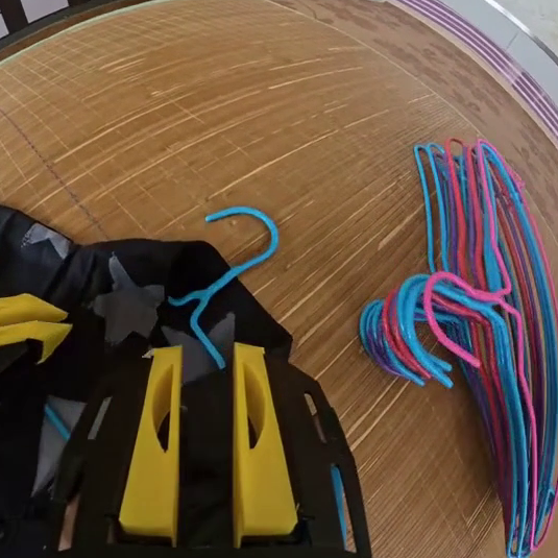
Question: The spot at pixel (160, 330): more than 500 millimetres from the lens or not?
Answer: nope

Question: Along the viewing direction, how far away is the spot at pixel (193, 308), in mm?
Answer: 342 millimetres

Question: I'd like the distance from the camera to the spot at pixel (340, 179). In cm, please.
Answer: 51.9 centimetres

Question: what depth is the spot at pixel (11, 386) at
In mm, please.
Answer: 224 millimetres

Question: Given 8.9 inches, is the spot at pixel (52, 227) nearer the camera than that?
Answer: nope

